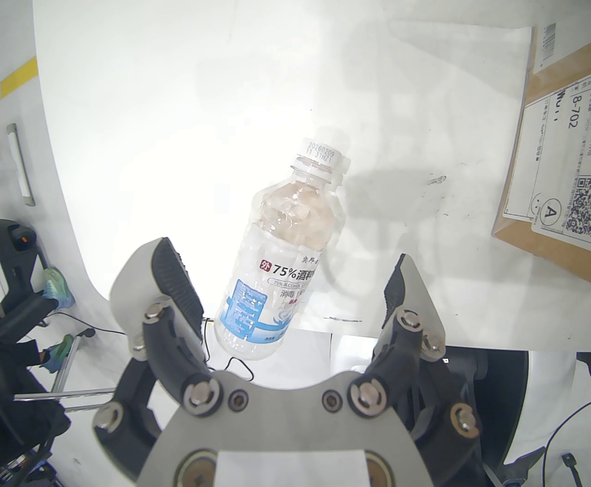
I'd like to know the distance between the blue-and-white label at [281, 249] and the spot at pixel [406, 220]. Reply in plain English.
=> The distance separating the blue-and-white label at [281, 249] and the spot at pixel [406, 220] is roughly 10.7 centimetres.
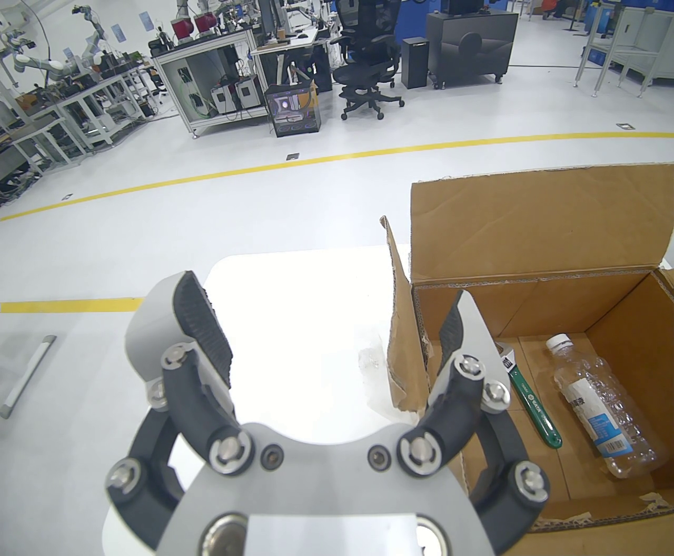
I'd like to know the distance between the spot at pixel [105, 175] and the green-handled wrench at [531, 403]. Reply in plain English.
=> The distance separating the spot at pixel [105, 175] and the green-handled wrench at [531, 403] is roughly 401.1 centimetres.
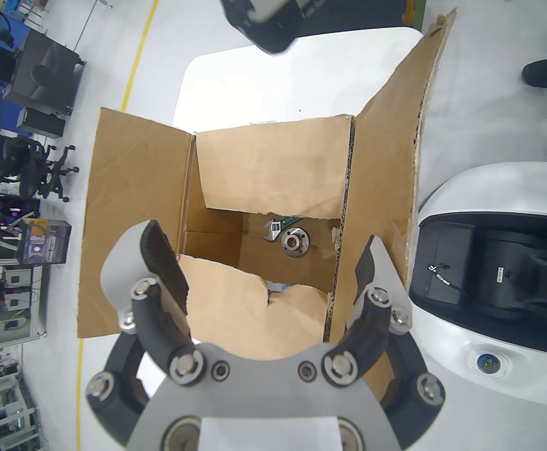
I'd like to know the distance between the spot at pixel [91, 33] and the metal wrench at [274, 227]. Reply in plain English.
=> The distance separating the spot at pixel [91, 33] and the metal wrench at [274, 227] is roughly 437.4 centimetres.
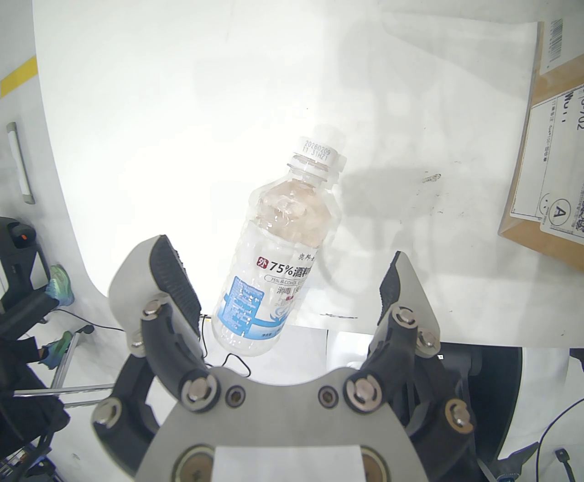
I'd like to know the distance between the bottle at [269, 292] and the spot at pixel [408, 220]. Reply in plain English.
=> The distance separating the bottle at [269, 292] and the spot at pixel [408, 220] is roughly 13.8 centimetres.
